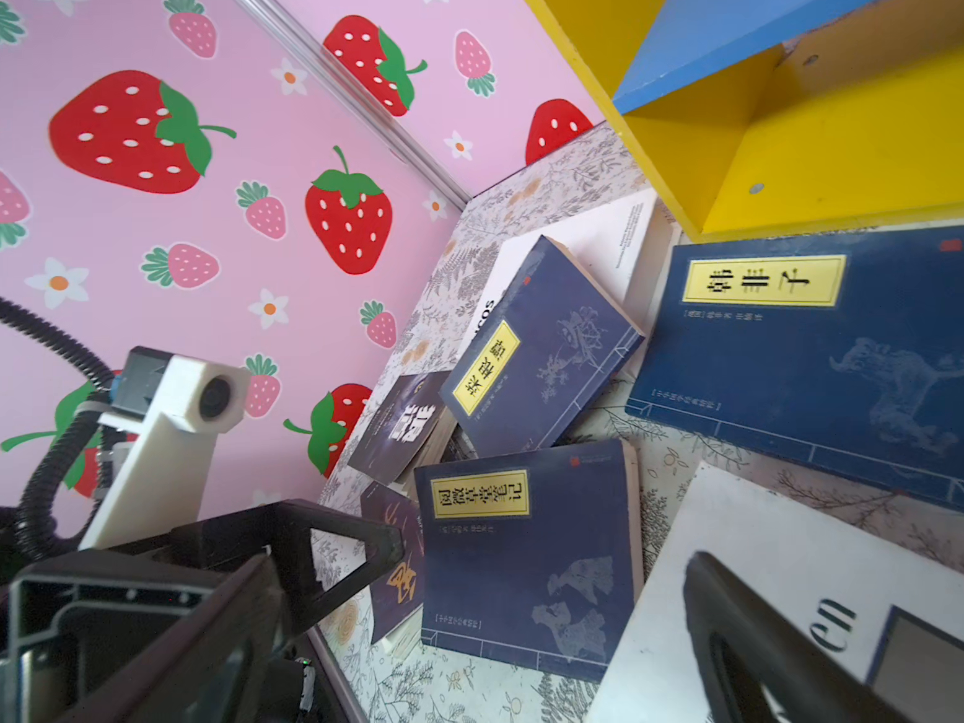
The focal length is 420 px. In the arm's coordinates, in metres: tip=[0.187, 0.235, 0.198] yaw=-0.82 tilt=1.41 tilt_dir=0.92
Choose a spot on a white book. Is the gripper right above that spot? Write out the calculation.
White book: pixel (961, 654)
Going straight down, the gripper lands at: (774, 712)
Error right in the picture ≈ 0.069 m
Error up in the picture ≈ 0.003 m
Picture right, in the arm's axes = (cos(yaw), sin(yaw)) = (cos(-0.82), sin(-0.82)) = (0.682, -0.731)
Picture up, in the arm's axes = (-sin(yaw), cos(yaw)) = (0.731, 0.682)
Move = error right · picture right + error up · picture up = 0.069 · (0.682, -0.731) + 0.003 · (0.731, 0.682) = (0.049, -0.048) m
Goal = tip + move = (0.187, 0.235) + (0.049, -0.048) = (0.236, 0.187) m
Length of the move = √(0.049² + (-0.048)²) = 0.069 m
Lined up (within 0.02 m)? 0.069 ≥ 0.02, so no
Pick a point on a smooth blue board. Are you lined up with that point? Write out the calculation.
Smooth blue board: pixel (722, 19)
Going straight down, the gripper lands at: (774, 712)
Error right in the picture ≈ 0.152 m, after correcting for the viewing angle (in raw pixels, the point is left of the landing spot)
Error up in the picture ≈ 0.242 m
Picture right, in the arm's axes = (cos(yaw), sin(yaw)) = (cos(-0.82), sin(-0.82)) = (0.682, -0.731)
Picture up, in the arm's axes = (-sin(yaw), cos(yaw)) = (0.731, 0.682)
Move = error right · picture right + error up · picture up = 0.152 · (0.682, -0.731) + 0.242 · (0.731, 0.682) = (0.281, 0.054) m
Goal = tip + move = (0.187, 0.235) + (0.281, 0.054) = (0.468, 0.289) m
Length of the move = √(0.281² + 0.054²) = 0.286 m
Lined up (within 0.02 m)? 0.286 ≥ 0.02, so no
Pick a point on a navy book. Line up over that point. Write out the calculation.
Navy book: pixel (850, 352)
Going straight down, the gripper lands at: (774, 712)
Error right in the picture ≈ 0.108 m
Error up in the picture ≈ 0.128 m
Picture right, in the arm's axes = (cos(yaw), sin(yaw)) = (cos(-0.82), sin(-0.82)) = (0.682, -0.731)
Picture up, in the arm's axes = (-sin(yaw), cos(yaw)) = (0.731, 0.682)
Move = error right · picture right + error up · picture up = 0.108 · (0.682, -0.731) + 0.128 · (0.731, 0.682) = (0.167, 0.008) m
Goal = tip + move = (0.187, 0.235) + (0.167, 0.008) = (0.354, 0.243) m
Length of the move = √(0.167² + 0.008²) = 0.167 m
Lined up before the move (within 0.02 m)? 0.167 ≥ 0.02, so no
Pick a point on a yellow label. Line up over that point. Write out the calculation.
Yellow label: pixel (784, 280)
Going straight down, the gripper lands at: (774, 712)
Error right in the picture ≈ 0.108 m
Error up in the picture ≈ 0.189 m
Picture right, in the arm's axes = (cos(yaw), sin(yaw)) = (cos(-0.82), sin(-0.82)) = (0.682, -0.731)
Picture up, in the arm's axes = (-sin(yaw), cos(yaw)) = (0.731, 0.682)
Move = error right · picture right + error up · picture up = 0.108 · (0.682, -0.731) + 0.189 · (0.731, 0.682) = (0.212, 0.050) m
Goal = tip + move = (0.187, 0.235) + (0.212, 0.050) = (0.399, 0.285) m
Length of the move = √(0.212² + 0.050²) = 0.218 m
Lined up before the move (within 0.02 m)? 0.218 ≥ 0.02, so no
